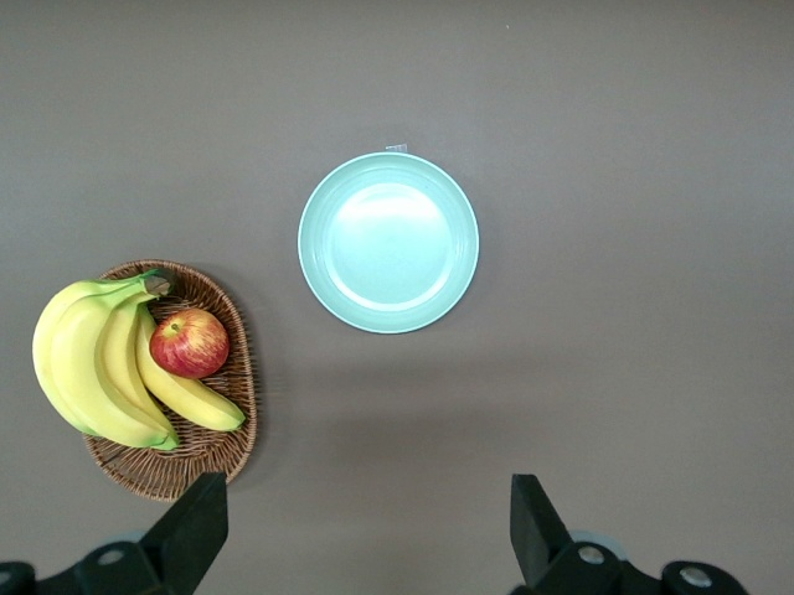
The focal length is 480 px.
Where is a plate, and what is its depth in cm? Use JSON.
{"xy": [388, 243], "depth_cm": 54.4}
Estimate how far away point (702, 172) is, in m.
0.54
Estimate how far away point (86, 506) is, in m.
0.59
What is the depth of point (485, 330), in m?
0.56
